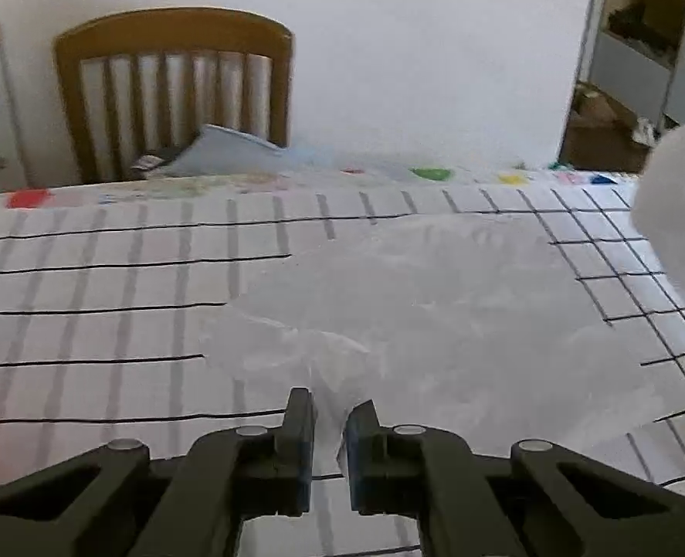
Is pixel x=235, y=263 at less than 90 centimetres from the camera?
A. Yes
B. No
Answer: A
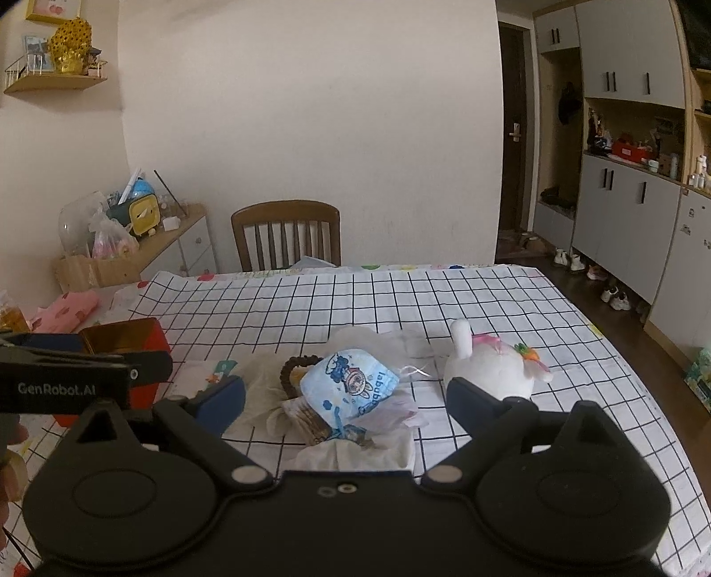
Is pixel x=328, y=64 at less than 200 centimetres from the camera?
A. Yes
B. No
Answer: A
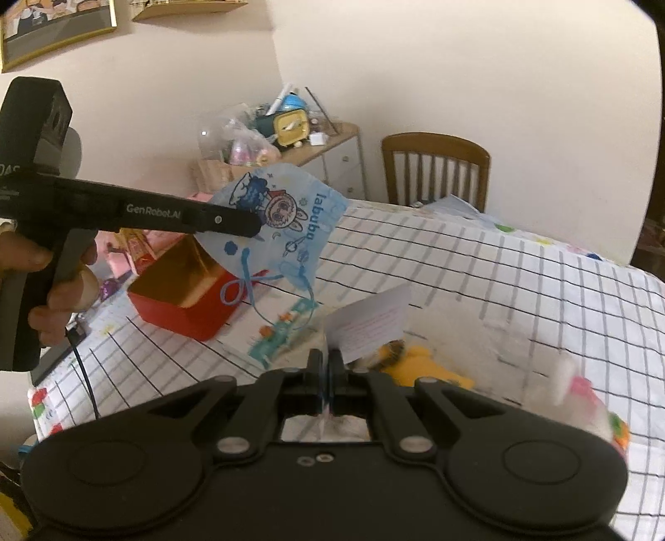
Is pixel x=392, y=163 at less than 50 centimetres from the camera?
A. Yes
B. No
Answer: B
